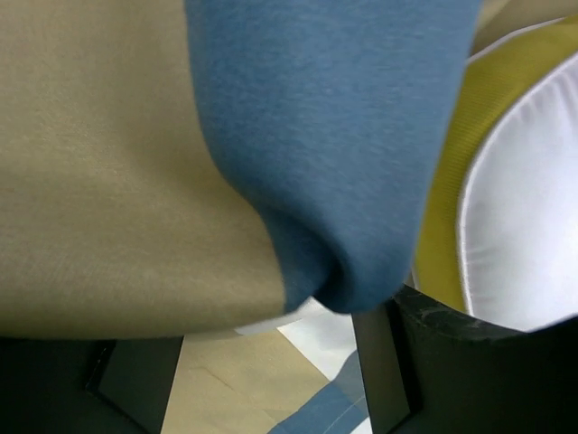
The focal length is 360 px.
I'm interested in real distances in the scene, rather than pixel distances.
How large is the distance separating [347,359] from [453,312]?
158 millimetres

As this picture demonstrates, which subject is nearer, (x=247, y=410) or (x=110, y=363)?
(x=110, y=363)

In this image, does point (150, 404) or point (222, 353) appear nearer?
point (150, 404)

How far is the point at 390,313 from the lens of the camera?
90 millimetres

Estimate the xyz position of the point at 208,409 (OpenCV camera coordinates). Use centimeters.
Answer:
(-4.1, 10.3, 19.3)

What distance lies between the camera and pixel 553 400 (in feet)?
0.132

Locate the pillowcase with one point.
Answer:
[136, 163]

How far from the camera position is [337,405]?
234 mm

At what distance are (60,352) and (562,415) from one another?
74mm

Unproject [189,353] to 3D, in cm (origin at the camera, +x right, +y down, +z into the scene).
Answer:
(-4.7, 6.8, 18.0)

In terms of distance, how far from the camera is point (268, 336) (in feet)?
0.649

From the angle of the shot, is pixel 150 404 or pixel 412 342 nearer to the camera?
pixel 412 342

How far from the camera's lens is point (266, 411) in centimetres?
21.1

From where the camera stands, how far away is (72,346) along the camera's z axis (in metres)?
0.066

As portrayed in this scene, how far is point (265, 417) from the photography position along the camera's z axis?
21.2cm

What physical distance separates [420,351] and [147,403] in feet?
0.255

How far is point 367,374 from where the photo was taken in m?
0.113

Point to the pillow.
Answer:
(524, 235)

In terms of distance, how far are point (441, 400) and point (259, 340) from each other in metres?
0.141
